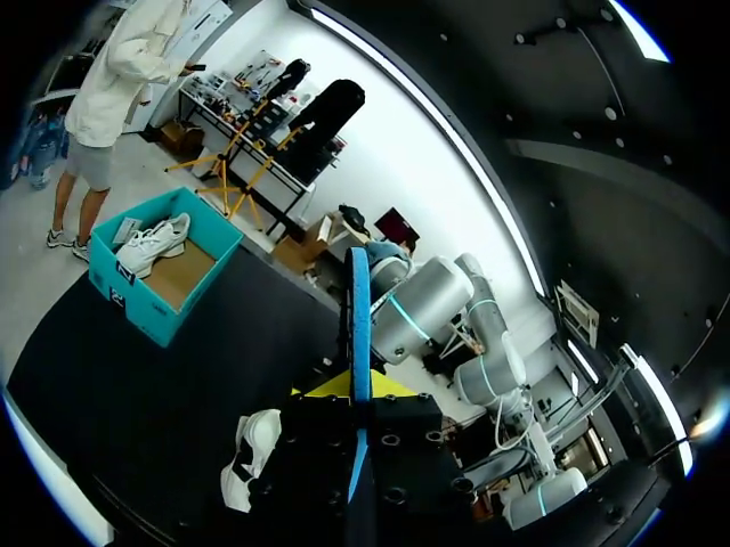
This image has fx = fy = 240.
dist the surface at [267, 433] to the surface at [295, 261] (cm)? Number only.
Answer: 225.6
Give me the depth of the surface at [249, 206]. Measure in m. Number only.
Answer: 2.786
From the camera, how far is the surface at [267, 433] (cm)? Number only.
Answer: 41.2
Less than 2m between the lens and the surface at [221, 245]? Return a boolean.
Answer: True
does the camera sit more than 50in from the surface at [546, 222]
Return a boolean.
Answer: True
